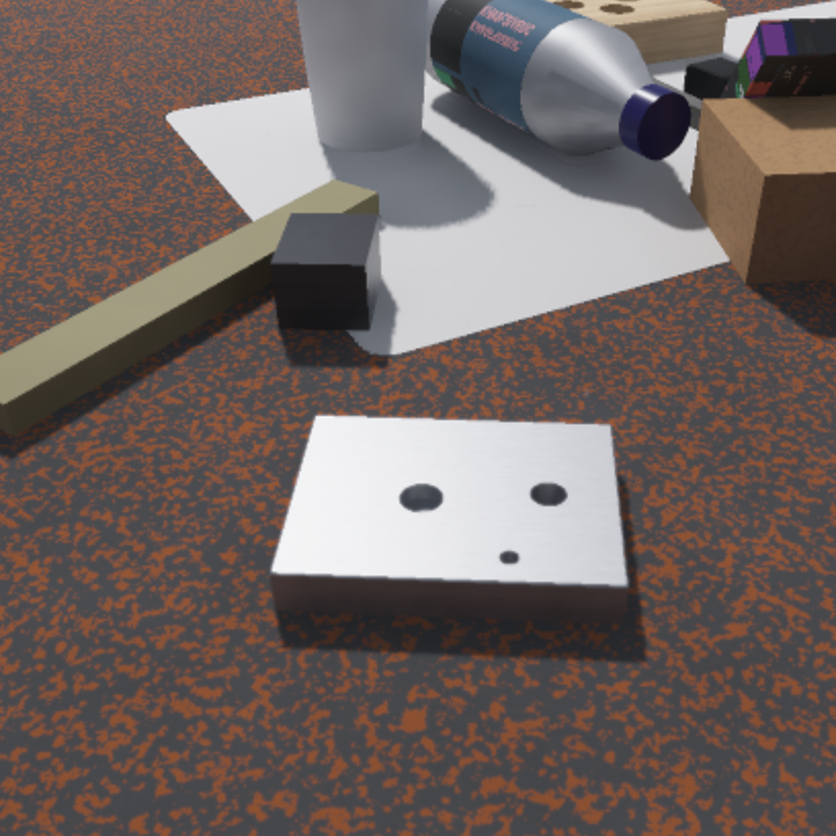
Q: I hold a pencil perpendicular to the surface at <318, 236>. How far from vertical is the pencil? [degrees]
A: 0 deg
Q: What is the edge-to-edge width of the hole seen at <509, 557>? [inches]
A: 0.2in
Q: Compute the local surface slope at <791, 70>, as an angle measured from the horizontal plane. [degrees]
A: 52 deg
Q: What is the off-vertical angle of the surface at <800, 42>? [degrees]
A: 52 deg
